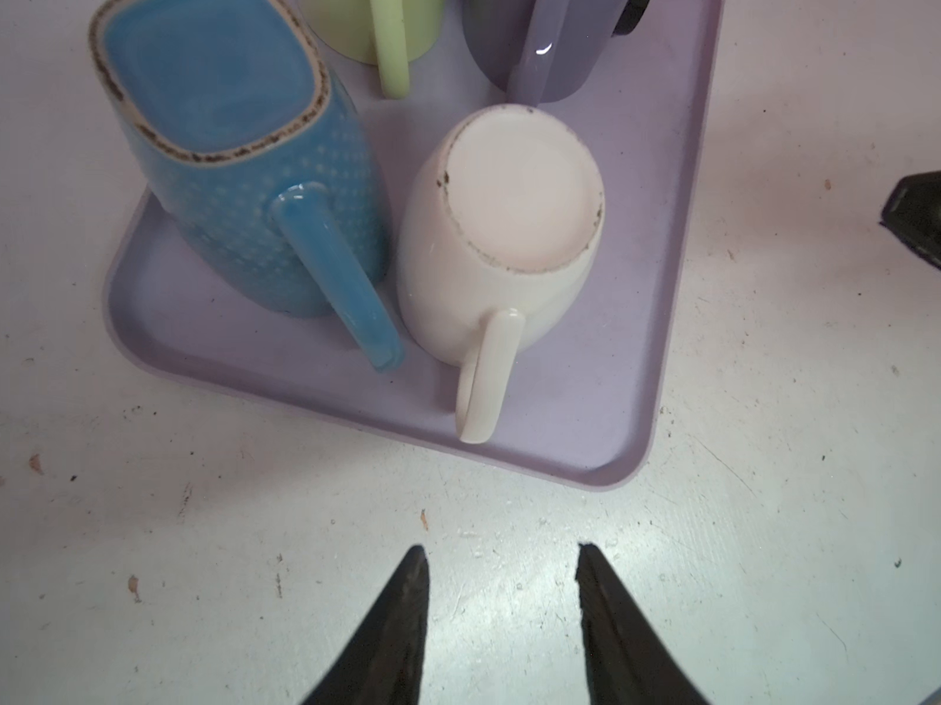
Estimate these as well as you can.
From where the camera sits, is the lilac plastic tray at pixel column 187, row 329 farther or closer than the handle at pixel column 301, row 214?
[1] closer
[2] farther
2

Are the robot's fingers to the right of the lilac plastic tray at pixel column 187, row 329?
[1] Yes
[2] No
1

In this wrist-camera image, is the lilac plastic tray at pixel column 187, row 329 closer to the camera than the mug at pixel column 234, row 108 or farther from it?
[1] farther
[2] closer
1

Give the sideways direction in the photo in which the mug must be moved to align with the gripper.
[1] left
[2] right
2

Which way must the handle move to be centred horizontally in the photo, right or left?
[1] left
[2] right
2

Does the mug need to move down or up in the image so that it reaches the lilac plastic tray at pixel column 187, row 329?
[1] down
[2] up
1

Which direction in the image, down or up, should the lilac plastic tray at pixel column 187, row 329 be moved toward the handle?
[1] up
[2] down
1

